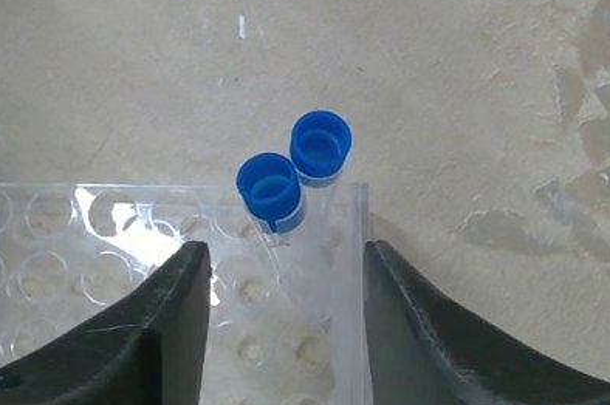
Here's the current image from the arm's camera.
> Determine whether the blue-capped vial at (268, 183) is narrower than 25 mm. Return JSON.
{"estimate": true}
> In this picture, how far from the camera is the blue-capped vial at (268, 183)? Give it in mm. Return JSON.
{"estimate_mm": 141}
